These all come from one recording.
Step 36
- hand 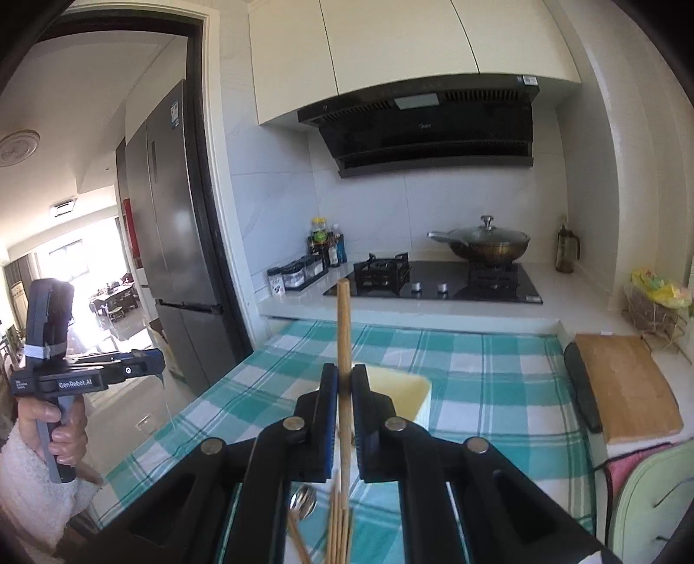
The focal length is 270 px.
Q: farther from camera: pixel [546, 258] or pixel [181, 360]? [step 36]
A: pixel [181, 360]
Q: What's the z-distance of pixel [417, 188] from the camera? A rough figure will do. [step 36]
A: 112 cm
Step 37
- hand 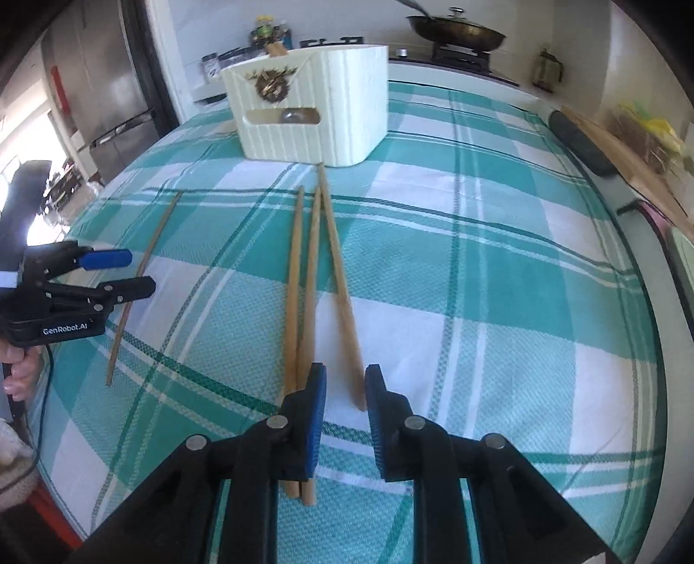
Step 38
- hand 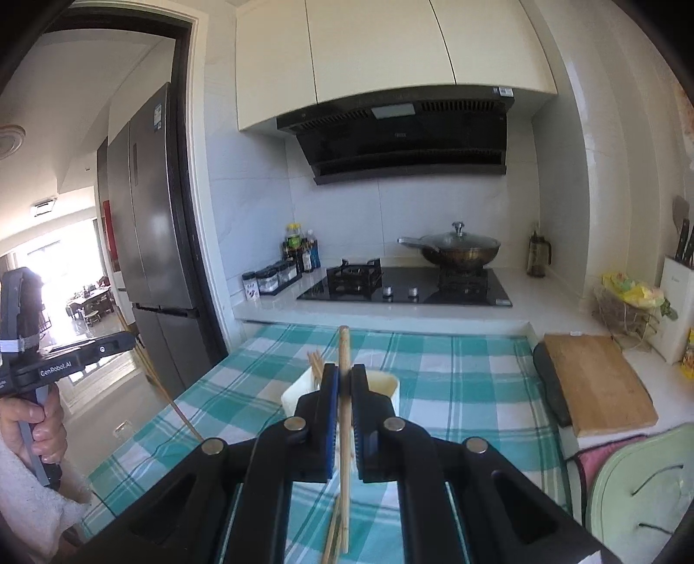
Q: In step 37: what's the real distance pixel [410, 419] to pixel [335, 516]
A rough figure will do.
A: 7 cm
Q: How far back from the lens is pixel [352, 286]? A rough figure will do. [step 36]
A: 102 cm
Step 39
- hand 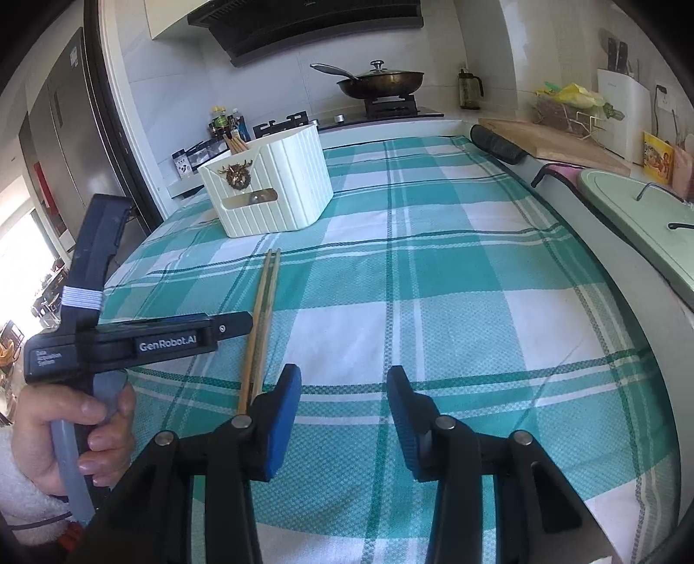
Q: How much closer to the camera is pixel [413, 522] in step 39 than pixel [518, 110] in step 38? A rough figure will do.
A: 62 cm
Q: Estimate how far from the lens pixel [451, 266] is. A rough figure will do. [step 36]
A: 106 cm
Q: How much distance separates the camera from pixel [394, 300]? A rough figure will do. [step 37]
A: 16 cm
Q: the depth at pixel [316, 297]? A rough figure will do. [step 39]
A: 24 cm
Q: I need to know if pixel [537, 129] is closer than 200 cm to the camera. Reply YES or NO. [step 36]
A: YES
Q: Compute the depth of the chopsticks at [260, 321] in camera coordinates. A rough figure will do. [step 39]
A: 23 cm
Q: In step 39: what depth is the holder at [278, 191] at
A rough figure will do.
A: 31 cm
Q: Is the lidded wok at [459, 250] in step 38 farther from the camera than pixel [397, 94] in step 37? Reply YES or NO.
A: YES
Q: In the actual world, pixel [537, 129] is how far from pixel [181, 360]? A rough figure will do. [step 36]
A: 242 cm
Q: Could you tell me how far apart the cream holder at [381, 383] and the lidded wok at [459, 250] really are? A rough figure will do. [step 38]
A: 57 cm
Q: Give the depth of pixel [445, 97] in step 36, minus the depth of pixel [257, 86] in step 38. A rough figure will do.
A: -12 cm
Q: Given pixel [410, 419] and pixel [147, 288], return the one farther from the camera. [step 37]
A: pixel [147, 288]
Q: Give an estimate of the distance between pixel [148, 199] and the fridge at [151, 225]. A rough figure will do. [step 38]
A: 12 cm
